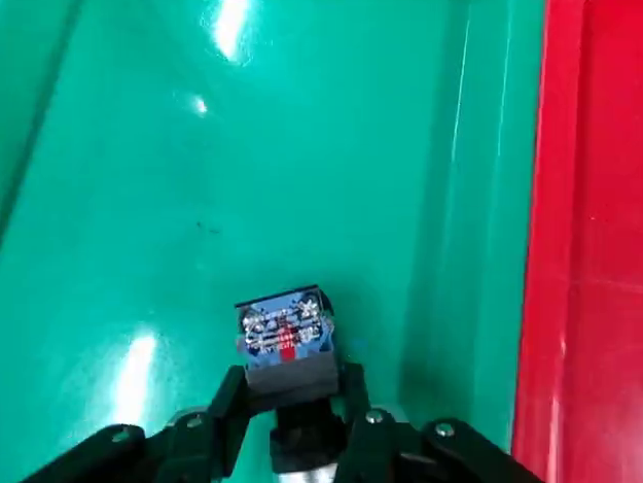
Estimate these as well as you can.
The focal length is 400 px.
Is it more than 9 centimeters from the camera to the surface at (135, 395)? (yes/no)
yes
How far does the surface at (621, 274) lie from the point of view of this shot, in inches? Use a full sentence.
The camera sees the surface at (621, 274) at a depth of 6 inches.
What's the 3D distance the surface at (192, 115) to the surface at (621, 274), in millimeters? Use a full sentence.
Between the surface at (192, 115) and the surface at (621, 274), the distance is 205 millimeters.
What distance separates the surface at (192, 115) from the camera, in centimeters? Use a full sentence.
From where the picture was taken, the surface at (192, 115) is about 20 centimeters away.
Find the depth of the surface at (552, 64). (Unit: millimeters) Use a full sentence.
From where the picture was taken, the surface at (552, 64) is about 170 millimeters away.
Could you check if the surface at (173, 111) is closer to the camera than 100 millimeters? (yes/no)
no
